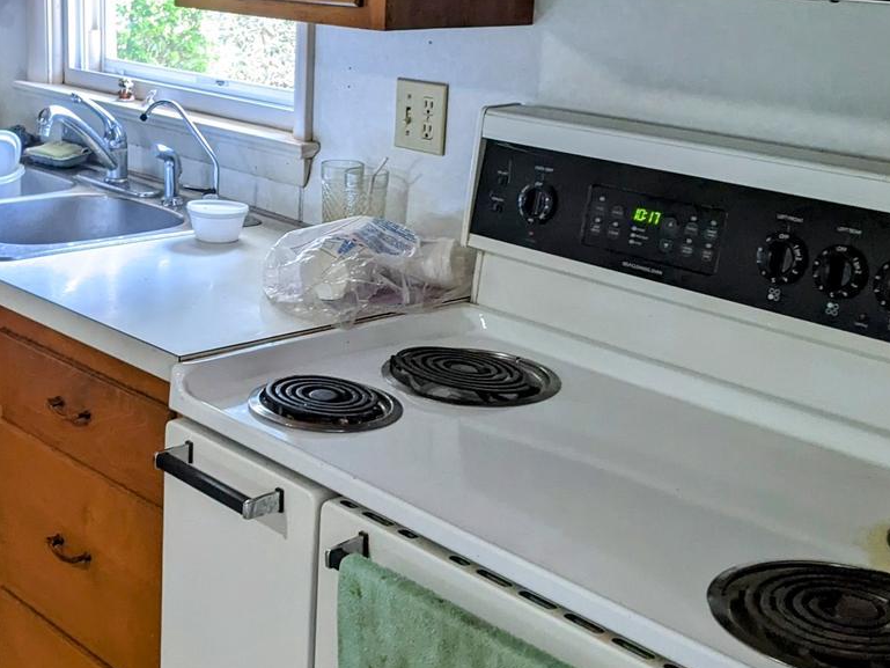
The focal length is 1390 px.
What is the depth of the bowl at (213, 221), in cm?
240.7
